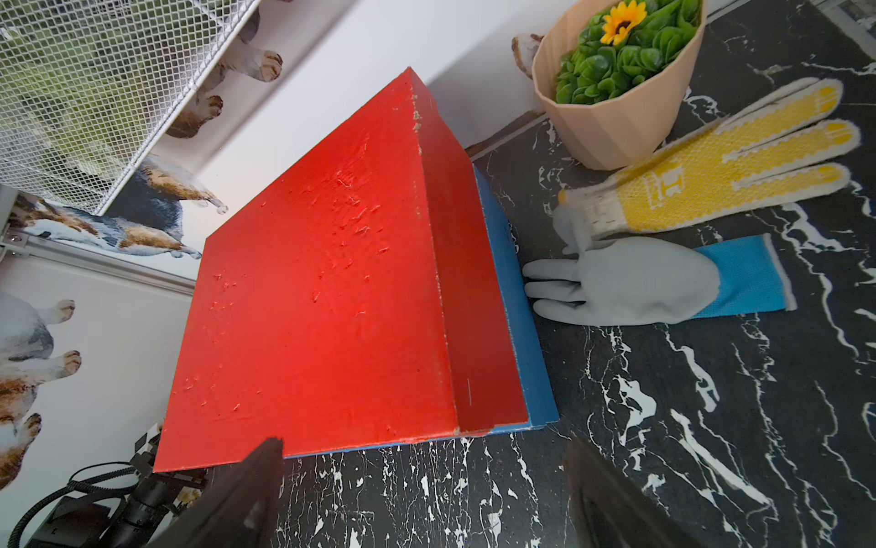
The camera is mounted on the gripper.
Input: How far apart are the fingertips and the grey rubber glove? Roughly is fine.
Output: 29 cm.
Input: How far are the fingers' ends from the green plant at (603, 69)? Roughly is fine.
Output: 34 cm.
